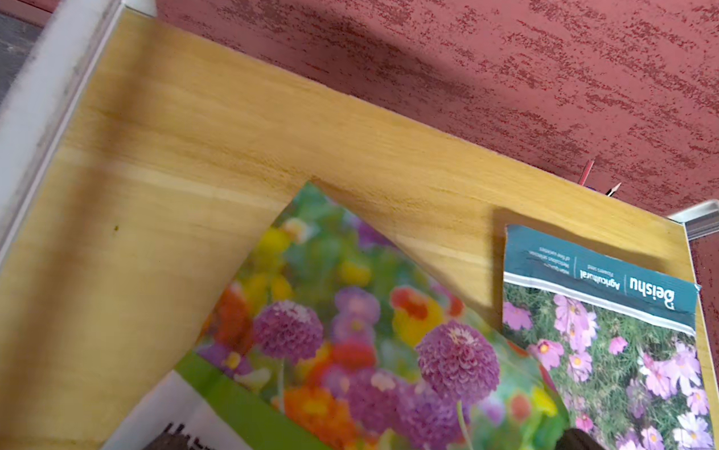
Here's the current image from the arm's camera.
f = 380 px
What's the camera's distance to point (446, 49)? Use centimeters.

44.3 centimeters or so.

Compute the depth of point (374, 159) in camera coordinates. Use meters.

Looks like 0.153 meters.

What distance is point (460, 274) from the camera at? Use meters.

0.150 meters or so.

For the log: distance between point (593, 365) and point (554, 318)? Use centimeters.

They're about 2.4 centimeters apart.

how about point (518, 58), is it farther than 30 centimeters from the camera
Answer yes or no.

yes

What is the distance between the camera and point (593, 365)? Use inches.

I'd estimate 5.8 inches.

